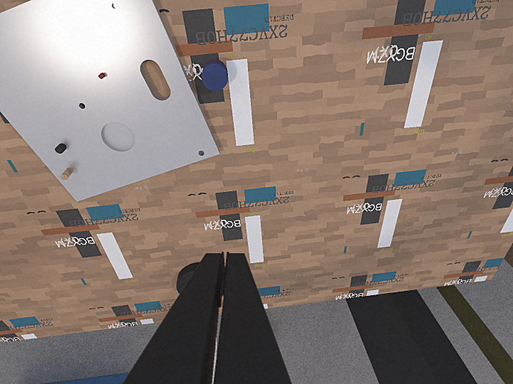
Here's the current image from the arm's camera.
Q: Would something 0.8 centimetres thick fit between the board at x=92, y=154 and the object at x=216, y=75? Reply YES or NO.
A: YES
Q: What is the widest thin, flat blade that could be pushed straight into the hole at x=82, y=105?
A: roughly 0.7 centimetres
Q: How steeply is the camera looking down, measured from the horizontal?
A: roughly 55 degrees
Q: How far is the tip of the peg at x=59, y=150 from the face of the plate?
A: roughly 1.0 centimetres
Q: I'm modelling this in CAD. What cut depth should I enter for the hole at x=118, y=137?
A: roughly 0.5 centimetres
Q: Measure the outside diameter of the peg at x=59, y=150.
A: roughly 0.9 centimetres
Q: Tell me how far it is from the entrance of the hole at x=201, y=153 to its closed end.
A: roughly 0.7 centimetres
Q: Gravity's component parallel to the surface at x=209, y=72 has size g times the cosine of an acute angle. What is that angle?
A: roughly 90 degrees
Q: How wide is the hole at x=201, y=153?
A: roughly 0.8 centimetres
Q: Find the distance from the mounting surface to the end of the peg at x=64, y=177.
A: roughly 1.7 centimetres
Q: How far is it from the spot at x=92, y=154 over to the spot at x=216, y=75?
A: roughly 18.7 centimetres
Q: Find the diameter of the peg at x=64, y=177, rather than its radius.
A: roughly 0.8 centimetres
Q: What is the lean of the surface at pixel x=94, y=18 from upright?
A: roughly 90 degrees
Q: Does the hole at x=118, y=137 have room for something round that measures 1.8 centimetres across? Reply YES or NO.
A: YES
